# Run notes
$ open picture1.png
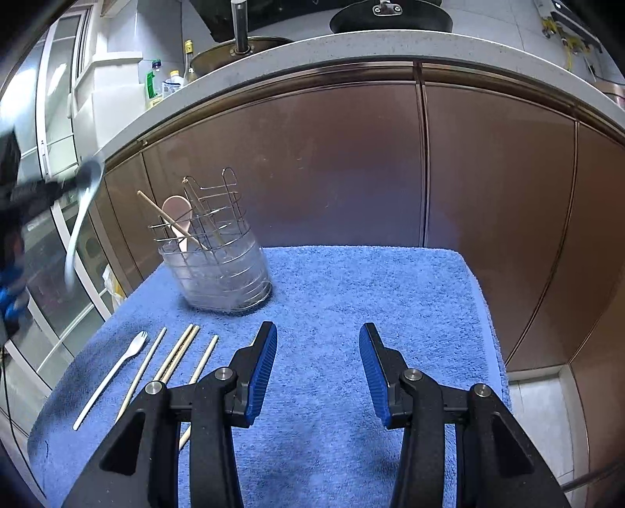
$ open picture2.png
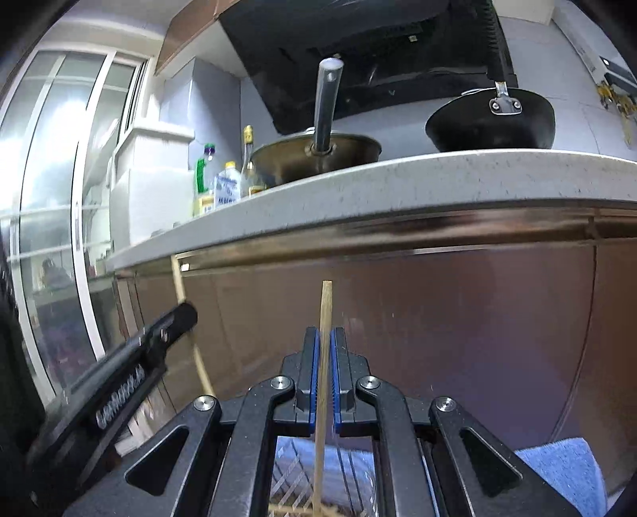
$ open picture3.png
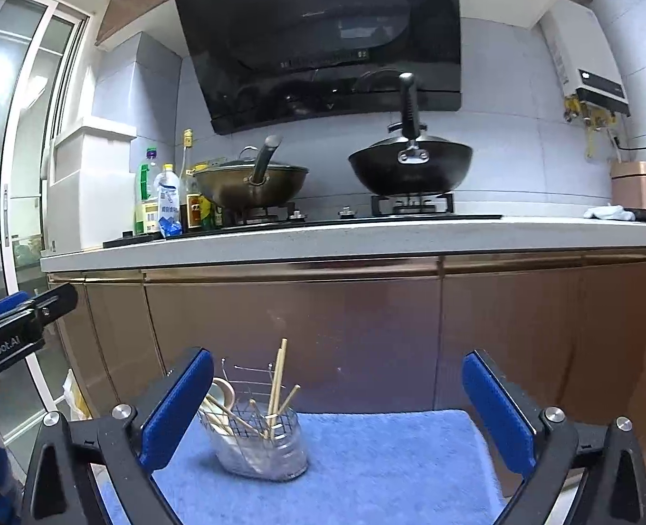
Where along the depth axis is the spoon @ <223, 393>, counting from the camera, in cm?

About 37.1 cm

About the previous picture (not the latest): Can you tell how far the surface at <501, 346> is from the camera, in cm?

About 18.1 cm

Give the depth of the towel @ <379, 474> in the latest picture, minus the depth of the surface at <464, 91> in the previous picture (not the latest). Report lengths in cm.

-19.6 cm

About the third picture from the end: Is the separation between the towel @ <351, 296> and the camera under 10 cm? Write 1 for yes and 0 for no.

0

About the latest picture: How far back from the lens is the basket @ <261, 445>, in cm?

About 32.0 cm

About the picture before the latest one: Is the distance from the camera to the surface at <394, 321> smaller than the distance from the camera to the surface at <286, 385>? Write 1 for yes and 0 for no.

0

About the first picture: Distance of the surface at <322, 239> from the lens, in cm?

About 41.2 cm

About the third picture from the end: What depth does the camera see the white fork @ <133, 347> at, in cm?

About 24.5 cm

